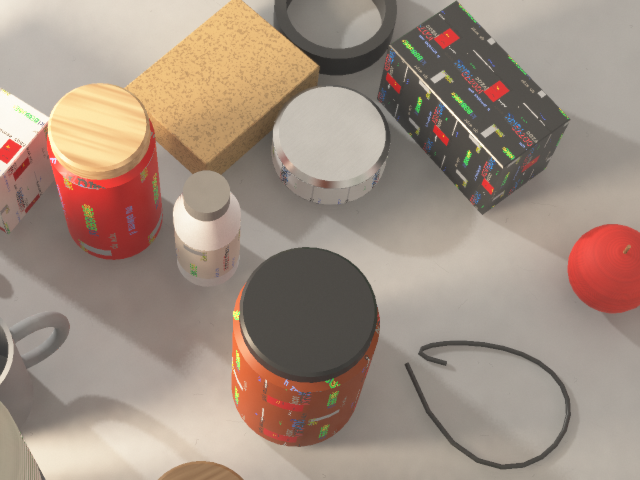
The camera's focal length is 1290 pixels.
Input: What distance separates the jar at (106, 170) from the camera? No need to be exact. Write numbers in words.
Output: seventy-eight centimetres
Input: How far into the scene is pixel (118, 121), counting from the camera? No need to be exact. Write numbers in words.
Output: eighty centimetres
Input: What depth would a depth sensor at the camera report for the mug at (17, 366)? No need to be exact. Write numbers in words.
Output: eighty centimetres
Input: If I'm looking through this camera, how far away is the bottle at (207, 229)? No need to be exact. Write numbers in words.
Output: eighty-three centimetres
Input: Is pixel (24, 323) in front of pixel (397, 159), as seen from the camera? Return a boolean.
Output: true
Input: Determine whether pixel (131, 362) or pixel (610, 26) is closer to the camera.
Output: pixel (131, 362)
